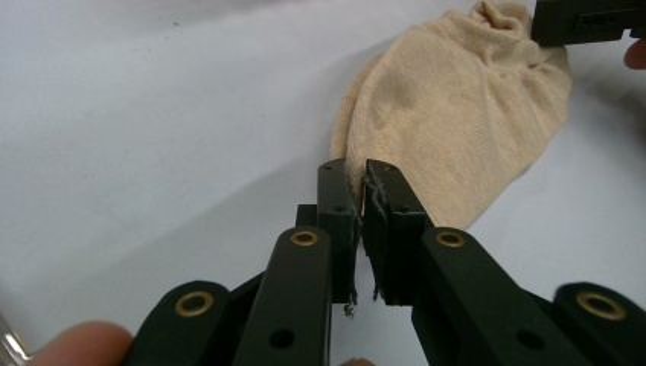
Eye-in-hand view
please estimate depth for the beige sock at (457, 115) Answer: 5.6 in
What distance separates the spot at (587, 170) from the camera? Answer: 6.9 in
Say how far the beige sock at (457, 115) is from the spot at (399, 22). Answer: 3.0 in
Compute the norm of the vector from the spot at (587, 170) to the spot at (550, 41). Answer: 2.8 in
Give the depth of the spot at (211, 186) relative to the camera. Answer: 4.4 in
Would you say the spot at (399, 343) or the spot at (637, 205) is farther from the camera? Answer: the spot at (637, 205)
How much distance separates the camera from the spot at (550, 41)? Answer: 6.7 in
